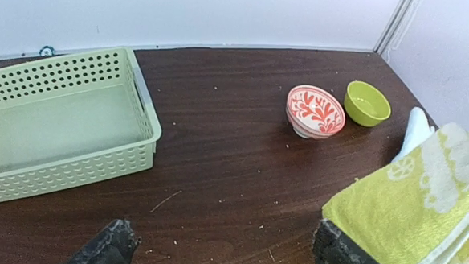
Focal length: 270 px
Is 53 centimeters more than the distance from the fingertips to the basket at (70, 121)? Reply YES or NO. YES
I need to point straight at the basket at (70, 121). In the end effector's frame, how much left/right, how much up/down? 25.6 centimeters to the left, 11.9 centimeters down
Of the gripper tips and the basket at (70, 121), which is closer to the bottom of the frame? the gripper tips
